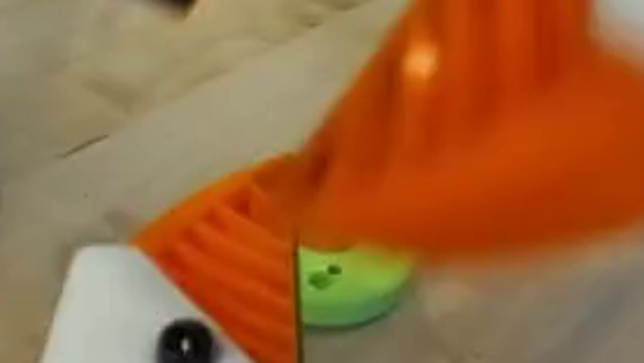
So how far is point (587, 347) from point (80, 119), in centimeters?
27.4 centimeters
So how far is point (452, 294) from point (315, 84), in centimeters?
16.8 centimeters
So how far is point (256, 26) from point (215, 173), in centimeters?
15.1 centimeters
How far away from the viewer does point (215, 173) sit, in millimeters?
426 millimeters
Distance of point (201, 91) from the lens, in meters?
0.480 meters
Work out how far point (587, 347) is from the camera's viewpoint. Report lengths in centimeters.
37.6 centimeters
